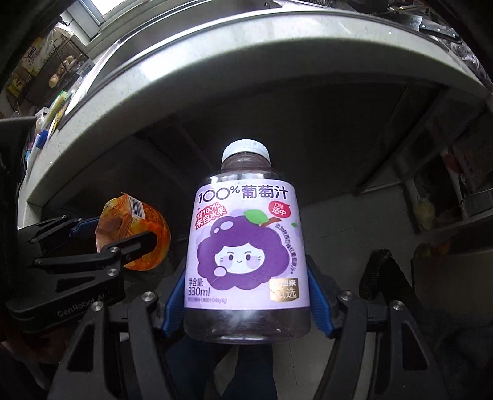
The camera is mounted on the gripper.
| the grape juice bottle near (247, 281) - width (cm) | 6.1 |
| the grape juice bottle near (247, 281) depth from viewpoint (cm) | 8.1 |
